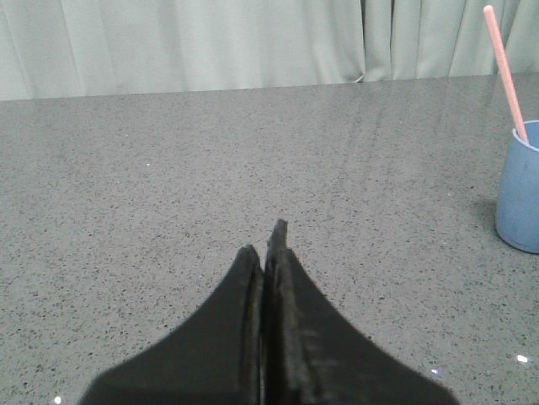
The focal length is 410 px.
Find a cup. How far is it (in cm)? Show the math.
Pixel: (517, 208)
Opposite edges: (517, 135), (517, 248)
Apparent span = 248 - 135 = 113 px
Physical span ≈ 10.7 cm
Depth = focal length × physical span / apparent span = 410 × 10.7 / 113 = 38.8 cm
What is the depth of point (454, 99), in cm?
72.4
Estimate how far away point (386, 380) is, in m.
0.061
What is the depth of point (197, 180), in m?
0.503
